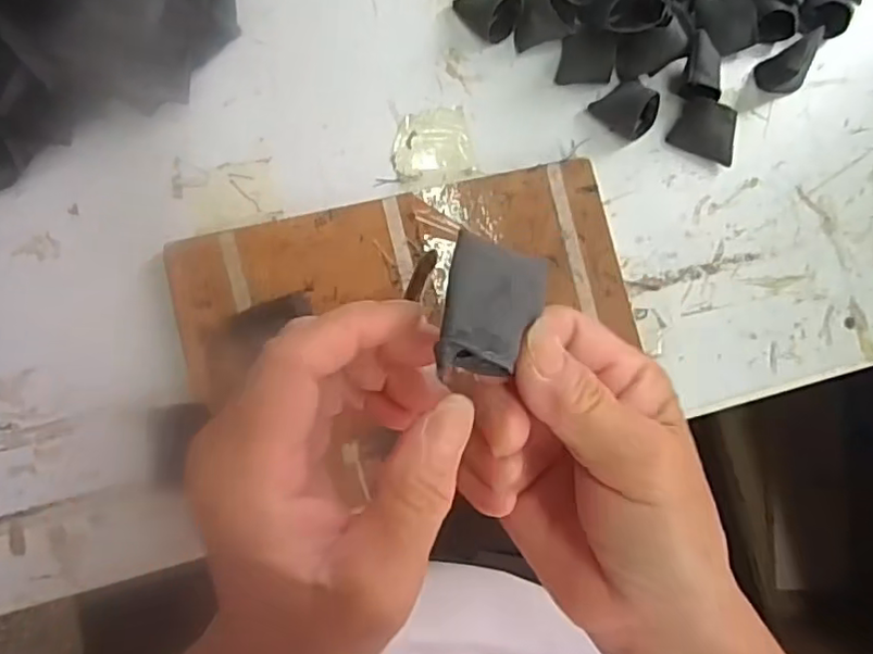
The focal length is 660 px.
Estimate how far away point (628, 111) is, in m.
0.41
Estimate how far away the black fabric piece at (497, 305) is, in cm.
18.1
